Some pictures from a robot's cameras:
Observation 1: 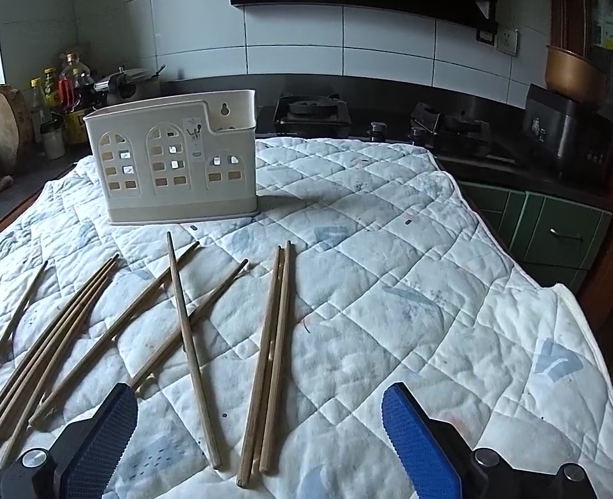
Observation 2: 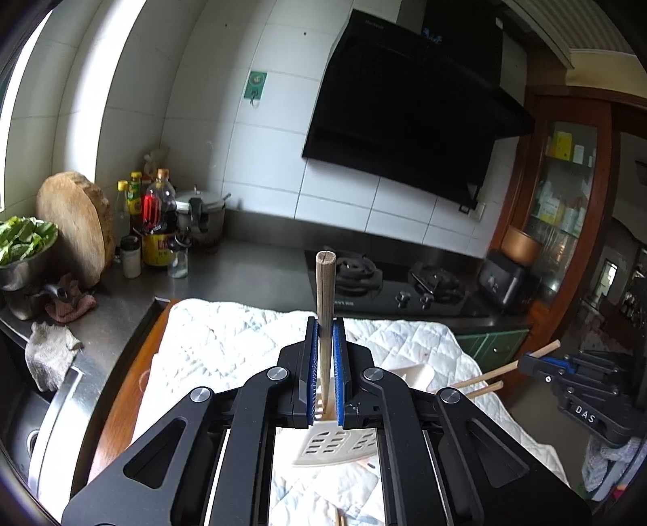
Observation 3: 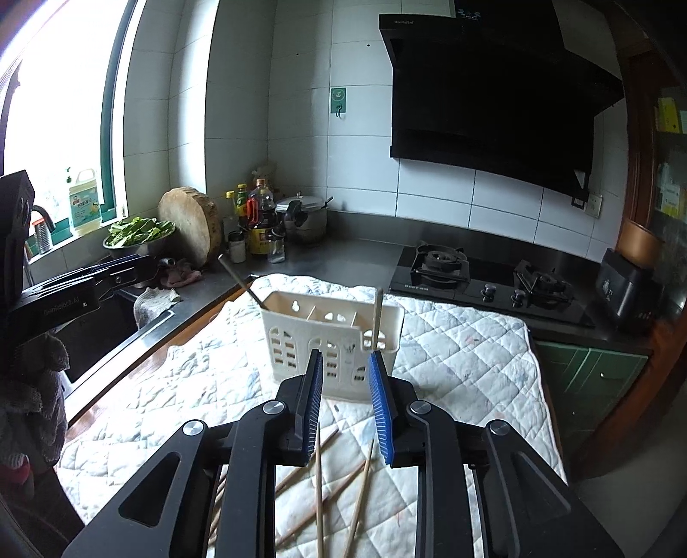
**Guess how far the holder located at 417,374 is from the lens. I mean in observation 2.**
31.8 centimetres.

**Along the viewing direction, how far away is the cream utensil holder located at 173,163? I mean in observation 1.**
36.9 centimetres.

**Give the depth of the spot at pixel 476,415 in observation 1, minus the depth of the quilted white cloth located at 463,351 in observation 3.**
-29.4 centimetres.

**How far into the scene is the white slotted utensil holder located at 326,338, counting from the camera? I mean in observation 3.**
34.1 centimetres.

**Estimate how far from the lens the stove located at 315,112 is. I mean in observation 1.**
93.6 centimetres.

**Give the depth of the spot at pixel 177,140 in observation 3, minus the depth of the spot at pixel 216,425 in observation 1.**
63.4 centimetres.

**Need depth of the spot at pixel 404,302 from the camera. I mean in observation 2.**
84.4 centimetres.

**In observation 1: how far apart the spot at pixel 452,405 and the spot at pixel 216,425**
16.0 centimetres.

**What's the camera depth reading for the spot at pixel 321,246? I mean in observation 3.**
111.7 centimetres.

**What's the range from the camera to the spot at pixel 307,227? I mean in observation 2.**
108.2 centimetres.

